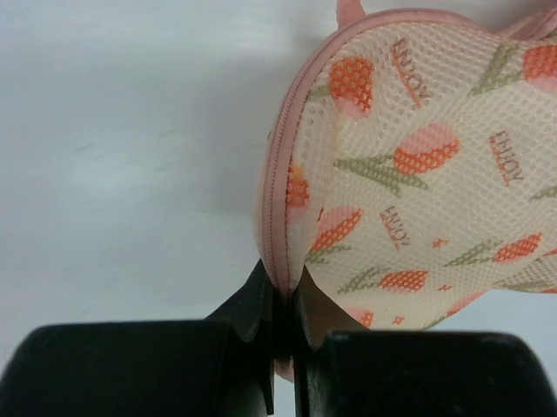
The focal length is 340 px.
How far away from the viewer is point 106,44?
0.539ft

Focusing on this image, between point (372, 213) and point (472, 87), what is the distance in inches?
2.38

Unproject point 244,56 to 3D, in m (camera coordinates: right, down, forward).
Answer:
(-0.020, -0.080, 0.172)

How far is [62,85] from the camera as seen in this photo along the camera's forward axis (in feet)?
0.56

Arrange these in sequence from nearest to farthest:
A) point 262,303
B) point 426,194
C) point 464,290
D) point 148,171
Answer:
point 262,303 < point 426,194 < point 464,290 < point 148,171

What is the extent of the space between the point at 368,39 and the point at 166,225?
5.81 inches

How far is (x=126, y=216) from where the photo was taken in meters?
0.20

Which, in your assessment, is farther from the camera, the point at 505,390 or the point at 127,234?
the point at 127,234

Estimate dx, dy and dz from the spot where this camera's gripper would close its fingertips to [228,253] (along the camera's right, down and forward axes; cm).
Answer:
(-3.4, 0.7, 6.5)

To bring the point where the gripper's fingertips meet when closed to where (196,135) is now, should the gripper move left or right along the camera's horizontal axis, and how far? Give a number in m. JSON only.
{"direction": "left", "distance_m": 0.047}

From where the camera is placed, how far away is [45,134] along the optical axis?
0.18m

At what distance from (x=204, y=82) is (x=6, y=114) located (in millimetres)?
101

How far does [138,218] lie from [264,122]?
3.62 inches

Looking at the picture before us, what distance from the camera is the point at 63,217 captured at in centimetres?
19.6

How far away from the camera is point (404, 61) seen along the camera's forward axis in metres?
0.12

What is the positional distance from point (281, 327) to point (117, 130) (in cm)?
13.9

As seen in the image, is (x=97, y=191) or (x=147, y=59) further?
(x=97, y=191)

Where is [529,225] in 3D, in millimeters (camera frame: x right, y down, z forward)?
(110, 5, 152)

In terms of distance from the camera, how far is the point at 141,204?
19.7 centimetres

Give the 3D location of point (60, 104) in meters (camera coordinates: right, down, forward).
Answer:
(-0.115, -0.056, 0.172)

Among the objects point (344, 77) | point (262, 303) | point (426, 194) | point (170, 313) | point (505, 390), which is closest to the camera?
point (505, 390)

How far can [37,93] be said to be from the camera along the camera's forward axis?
169 mm

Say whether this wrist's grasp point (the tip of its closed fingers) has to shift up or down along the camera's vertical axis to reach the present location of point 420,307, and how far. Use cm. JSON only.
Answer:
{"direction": "down", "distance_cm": 2.6}

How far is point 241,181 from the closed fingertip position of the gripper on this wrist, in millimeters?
65

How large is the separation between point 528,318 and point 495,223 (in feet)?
0.55

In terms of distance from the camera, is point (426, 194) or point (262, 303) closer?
point (262, 303)

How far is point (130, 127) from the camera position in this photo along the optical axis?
180mm
